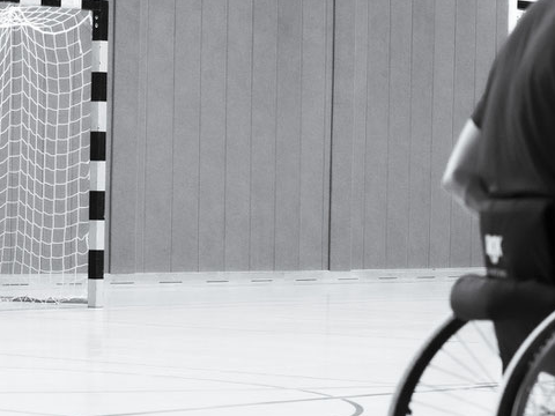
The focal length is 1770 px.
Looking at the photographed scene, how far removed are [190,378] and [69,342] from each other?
1.94m

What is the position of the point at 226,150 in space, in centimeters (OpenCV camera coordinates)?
(-49, -55, 1688)

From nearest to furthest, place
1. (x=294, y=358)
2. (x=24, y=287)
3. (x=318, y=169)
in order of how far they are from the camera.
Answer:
1. (x=294, y=358)
2. (x=24, y=287)
3. (x=318, y=169)

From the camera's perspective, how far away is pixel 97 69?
41.1ft

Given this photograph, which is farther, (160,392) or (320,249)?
(320,249)

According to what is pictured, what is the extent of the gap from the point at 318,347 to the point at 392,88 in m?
9.47

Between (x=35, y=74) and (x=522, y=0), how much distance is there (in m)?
6.81

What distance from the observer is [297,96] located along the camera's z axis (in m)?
17.5

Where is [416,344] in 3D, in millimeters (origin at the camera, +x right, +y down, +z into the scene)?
(754, 741, 9624)

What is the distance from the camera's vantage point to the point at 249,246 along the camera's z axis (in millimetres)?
17121

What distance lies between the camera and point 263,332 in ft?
33.9

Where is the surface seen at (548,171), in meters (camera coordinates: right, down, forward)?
(0.46, -0.06, 3.04)

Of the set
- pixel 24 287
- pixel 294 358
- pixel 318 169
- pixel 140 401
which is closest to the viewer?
pixel 140 401

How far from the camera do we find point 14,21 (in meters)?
14.6

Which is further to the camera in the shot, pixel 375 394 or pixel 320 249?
pixel 320 249

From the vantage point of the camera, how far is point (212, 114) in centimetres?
1676

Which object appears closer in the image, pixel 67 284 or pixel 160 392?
pixel 160 392

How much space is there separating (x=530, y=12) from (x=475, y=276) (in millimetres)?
504

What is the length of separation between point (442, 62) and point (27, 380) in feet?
40.4

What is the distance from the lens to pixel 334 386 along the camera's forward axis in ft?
23.5

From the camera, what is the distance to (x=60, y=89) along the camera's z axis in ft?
50.8

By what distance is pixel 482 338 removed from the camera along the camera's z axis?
355cm

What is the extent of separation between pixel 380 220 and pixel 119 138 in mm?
3504
